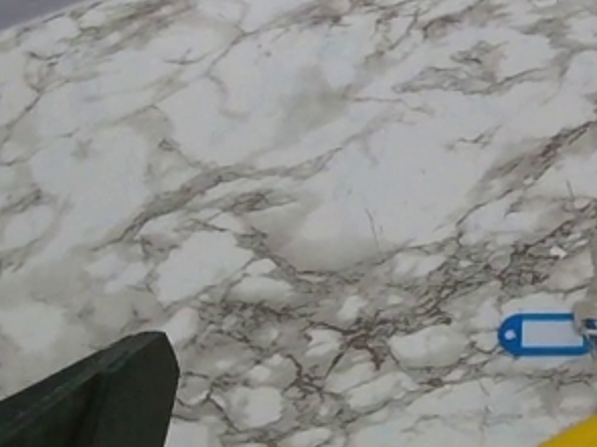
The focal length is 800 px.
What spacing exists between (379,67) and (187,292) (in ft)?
0.596

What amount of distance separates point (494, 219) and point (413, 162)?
0.204 ft

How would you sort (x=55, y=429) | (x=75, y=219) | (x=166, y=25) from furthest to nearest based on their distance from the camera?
(x=166, y=25)
(x=75, y=219)
(x=55, y=429)

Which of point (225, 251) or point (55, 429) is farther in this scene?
point (225, 251)

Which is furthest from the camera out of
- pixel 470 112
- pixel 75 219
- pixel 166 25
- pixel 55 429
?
pixel 166 25

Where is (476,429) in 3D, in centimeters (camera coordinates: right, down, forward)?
(8.4, 9.8, 36.4)

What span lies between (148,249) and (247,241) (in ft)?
0.202

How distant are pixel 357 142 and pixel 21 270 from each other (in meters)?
0.215

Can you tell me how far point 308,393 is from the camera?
40.3cm

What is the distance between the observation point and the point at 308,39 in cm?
53.2

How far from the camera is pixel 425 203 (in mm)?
438

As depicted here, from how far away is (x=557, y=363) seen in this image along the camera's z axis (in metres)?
0.368

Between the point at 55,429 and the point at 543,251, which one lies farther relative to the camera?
the point at 543,251

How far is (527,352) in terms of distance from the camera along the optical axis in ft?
1.228

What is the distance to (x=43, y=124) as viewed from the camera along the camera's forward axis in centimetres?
56.7

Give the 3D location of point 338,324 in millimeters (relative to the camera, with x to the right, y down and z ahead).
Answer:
(22, 53, 417)

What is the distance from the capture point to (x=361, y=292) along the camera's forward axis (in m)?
0.423

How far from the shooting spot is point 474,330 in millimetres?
390

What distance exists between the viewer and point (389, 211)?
443mm

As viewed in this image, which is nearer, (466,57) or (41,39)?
(466,57)

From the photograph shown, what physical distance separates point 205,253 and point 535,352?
197 mm

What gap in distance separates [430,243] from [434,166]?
0.166 ft

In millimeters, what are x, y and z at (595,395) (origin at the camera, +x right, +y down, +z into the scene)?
(139, 81, 354)
